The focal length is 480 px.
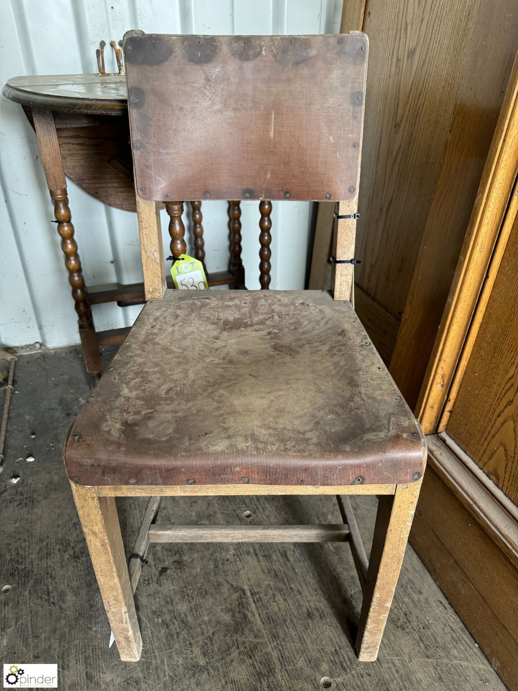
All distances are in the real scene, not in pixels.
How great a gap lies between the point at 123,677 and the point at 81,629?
132 mm

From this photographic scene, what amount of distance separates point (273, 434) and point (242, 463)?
0.18ft

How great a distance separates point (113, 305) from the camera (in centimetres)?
180

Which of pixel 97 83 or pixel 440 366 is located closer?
pixel 440 366

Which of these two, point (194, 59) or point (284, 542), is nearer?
point (194, 59)

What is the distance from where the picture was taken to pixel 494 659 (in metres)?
0.86

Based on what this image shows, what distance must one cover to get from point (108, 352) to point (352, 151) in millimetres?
1256

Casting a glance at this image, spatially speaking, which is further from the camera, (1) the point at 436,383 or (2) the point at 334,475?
(1) the point at 436,383

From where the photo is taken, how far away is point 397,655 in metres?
0.88

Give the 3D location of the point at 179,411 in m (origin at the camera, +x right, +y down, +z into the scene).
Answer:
(-0.11, 0.09, 0.65)

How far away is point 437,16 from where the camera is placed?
1.06 m

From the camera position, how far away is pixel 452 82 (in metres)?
1.04

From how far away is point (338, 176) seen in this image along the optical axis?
0.91 metres

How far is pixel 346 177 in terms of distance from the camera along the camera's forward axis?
0.91m

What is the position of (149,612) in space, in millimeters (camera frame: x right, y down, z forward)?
(-216, 529, 949)

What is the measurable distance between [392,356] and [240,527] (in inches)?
20.7

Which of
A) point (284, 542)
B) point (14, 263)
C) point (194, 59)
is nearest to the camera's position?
point (194, 59)

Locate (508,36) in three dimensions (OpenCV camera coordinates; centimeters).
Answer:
(40, -49, 77)

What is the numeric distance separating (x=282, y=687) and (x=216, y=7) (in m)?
1.77

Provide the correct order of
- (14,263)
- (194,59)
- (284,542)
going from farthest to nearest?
(14,263)
(284,542)
(194,59)

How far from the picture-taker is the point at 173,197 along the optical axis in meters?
0.92

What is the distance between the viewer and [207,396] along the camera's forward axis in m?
0.68

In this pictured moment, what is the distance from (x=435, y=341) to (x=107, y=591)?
28.5 inches
